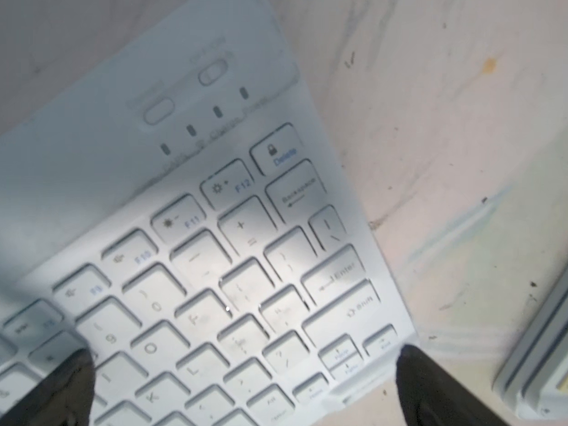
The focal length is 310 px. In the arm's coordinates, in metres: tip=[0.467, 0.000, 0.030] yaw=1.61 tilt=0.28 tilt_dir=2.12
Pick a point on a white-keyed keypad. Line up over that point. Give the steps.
White-keyed keypad: pixel (196, 263)
Going straight down, the gripper lands at: (238, 320)
Gap right in the image ≈ -0.013 m
Gap up in the image ≈ 0.024 m
Image right, in the arm's axes = (cos(yaw), sin(yaw)) = (cos(1.61), sin(1.61)) = (-0.039, 0.999)
Image up, in the arm's axes = (-sin(yaw), cos(yaw)) = (-0.999, -0.039)
Move = gap right × image right + gap up × image up = -0.013 × (-0.039, 0.999) + 0.024 × (-0.999, -0.039) = (-0.023, -0.014) m
Goal = tip + move = (0.467, 0.000) + (-0.023, -0.014) = (0.444, -0.014) m
Distance to move = √((-0.023)² + (-0.014)²) = 0.027 m
Lined up already (within 0.02 m)? 0.027 ≥ 0.02, so no
